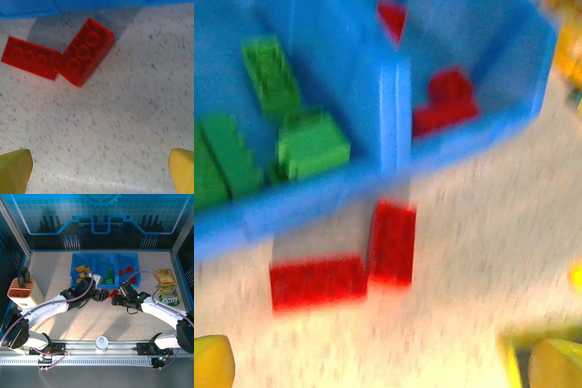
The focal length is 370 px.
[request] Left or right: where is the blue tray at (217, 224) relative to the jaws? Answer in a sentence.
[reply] Pretty sure it's left.
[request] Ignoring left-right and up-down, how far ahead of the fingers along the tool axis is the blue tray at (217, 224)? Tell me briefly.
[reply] About 0.116m.
